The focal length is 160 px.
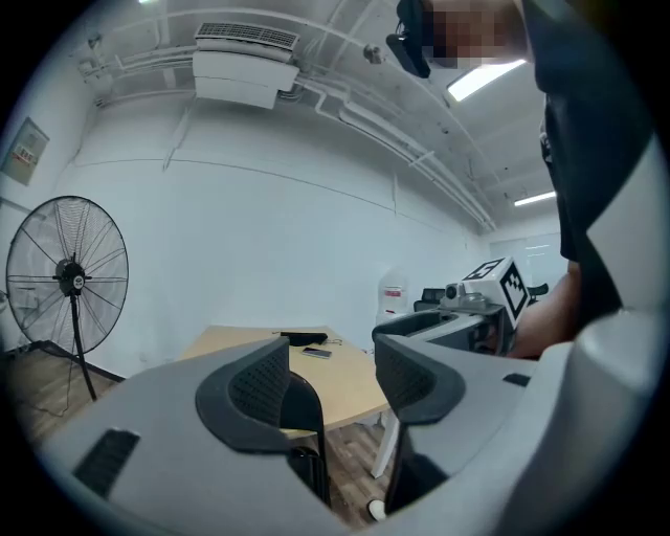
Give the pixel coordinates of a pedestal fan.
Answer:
(68, 276)

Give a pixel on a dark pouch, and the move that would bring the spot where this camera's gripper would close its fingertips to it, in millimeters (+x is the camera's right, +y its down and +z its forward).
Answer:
(304, 339), offset (-208, 476, 910)

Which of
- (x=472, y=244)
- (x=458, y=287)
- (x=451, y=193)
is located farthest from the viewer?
(x=472, y=244)

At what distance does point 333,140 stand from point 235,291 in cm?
210.2

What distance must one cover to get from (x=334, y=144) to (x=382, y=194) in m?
0.92

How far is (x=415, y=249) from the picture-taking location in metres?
2.22

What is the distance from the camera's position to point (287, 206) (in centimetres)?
145.4

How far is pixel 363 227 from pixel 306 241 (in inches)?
28.73

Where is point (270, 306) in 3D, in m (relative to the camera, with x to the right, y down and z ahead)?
(-0.551, 0.380, 1.316)

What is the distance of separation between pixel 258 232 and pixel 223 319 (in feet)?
2.66

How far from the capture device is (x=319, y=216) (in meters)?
1.59

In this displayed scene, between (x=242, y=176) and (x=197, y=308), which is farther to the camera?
(x=242, y=176)

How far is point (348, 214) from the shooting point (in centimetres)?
174.4

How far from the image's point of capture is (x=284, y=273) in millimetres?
1394

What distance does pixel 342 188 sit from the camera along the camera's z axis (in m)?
1.75

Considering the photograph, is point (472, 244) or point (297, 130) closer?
point (297, 130)

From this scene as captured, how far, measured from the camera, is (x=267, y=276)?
1327 millimetres

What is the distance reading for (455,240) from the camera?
9.659 feet

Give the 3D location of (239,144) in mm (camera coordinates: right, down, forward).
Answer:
(-972, -1229, 1265)
